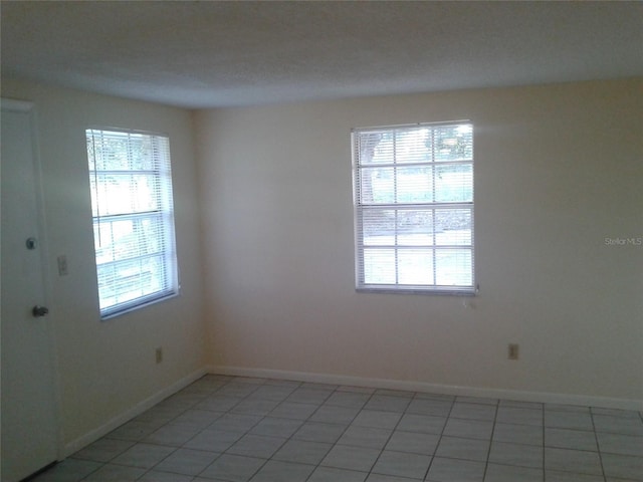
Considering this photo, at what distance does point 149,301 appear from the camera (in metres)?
4.33

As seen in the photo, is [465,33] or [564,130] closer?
[465,33]

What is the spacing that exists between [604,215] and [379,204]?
1574 millimetres

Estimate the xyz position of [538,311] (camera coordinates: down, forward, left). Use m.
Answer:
(0.51, 4.14, -1.54)

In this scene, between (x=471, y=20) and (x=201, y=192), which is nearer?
(x=471, y=20)

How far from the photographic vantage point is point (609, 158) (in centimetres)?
389

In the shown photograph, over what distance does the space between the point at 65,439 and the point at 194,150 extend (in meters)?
2.45

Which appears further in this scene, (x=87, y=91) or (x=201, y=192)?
(x=201, y=192)

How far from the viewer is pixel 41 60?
280 cm

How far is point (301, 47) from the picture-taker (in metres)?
2.68

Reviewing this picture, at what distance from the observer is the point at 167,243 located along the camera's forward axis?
460 centimetres

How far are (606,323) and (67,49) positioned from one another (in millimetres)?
3693

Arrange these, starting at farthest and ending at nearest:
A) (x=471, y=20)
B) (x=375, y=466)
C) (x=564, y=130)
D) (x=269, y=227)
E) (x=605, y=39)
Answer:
1. (x=269, y=227)
2. (x=564, y=130)
3. (x=375, y=466)
4. (x=605, y=39)
5. (x=471, y=20)

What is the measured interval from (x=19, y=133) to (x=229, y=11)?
1.78 m

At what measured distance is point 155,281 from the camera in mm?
4461

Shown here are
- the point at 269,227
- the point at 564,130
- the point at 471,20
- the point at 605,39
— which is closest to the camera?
the point at 471,20

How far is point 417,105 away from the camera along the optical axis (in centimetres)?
428

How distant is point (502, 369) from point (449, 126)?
1825mm

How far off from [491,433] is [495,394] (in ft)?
2.06

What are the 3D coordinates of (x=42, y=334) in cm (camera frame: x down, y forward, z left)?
(55, 339, 163)

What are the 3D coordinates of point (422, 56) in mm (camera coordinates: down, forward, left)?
(-940, 2957, -515)

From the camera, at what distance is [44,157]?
342 cm

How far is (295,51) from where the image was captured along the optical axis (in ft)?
9.03
